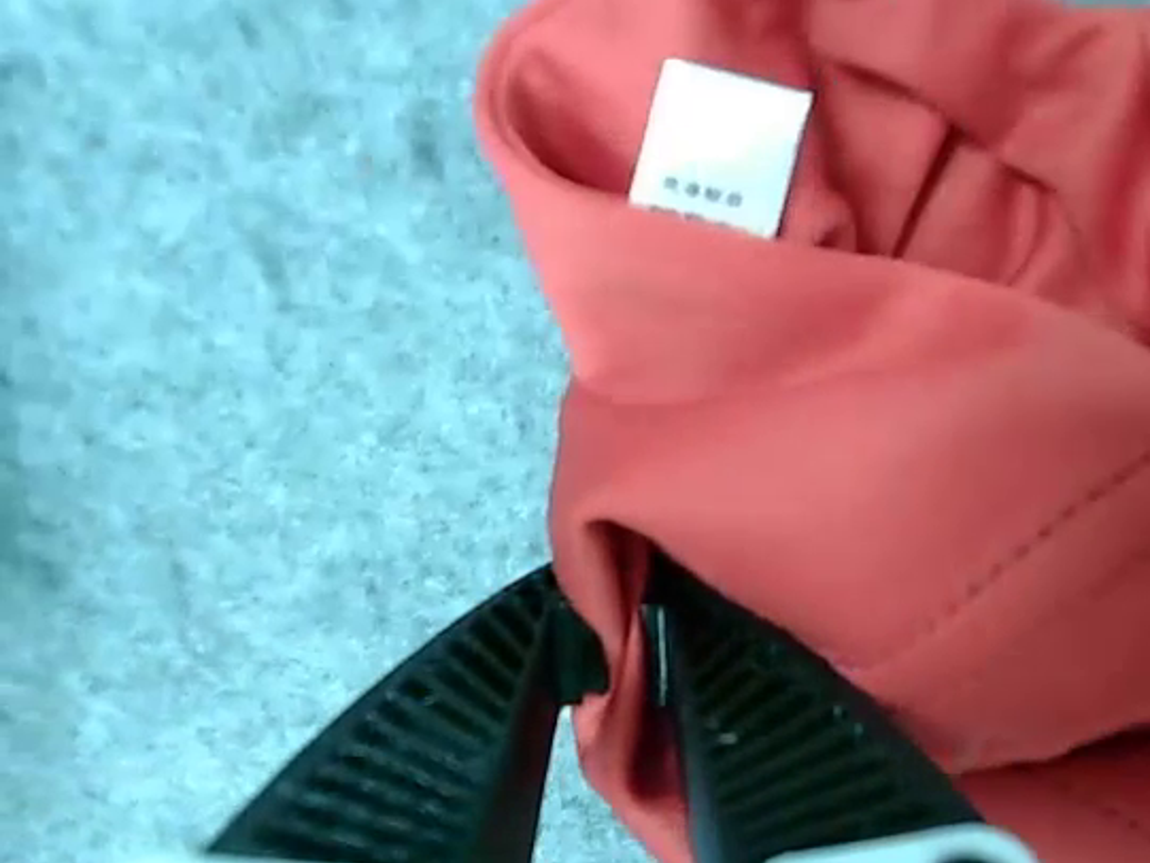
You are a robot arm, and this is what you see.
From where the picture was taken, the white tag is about 10.5cm away.
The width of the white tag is 1.7cm.
